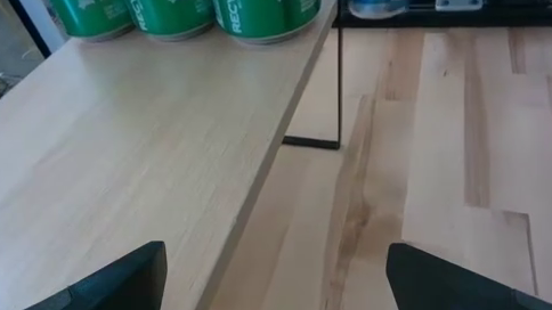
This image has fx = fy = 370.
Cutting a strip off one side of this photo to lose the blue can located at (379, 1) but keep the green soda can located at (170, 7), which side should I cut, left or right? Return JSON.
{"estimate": "right"}

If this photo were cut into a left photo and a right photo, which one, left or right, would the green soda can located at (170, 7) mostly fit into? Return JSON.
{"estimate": "left"}

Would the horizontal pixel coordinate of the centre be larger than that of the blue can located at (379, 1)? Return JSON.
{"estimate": "no"}

